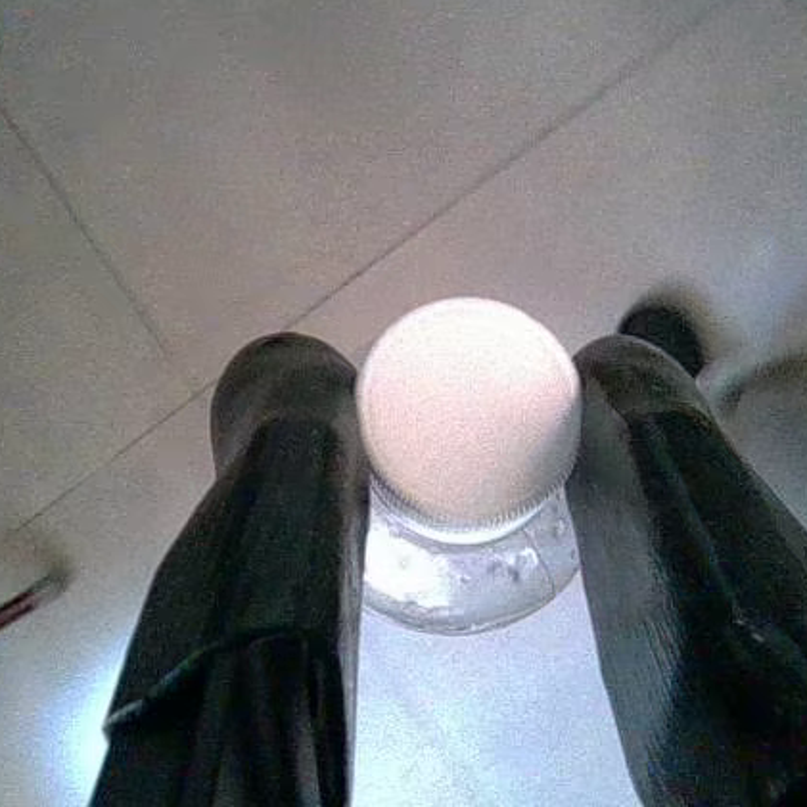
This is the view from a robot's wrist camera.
(1) Give the depth of the white cap relative to the camera. Roughly is fine.
Solution: approximately 9 centimeters
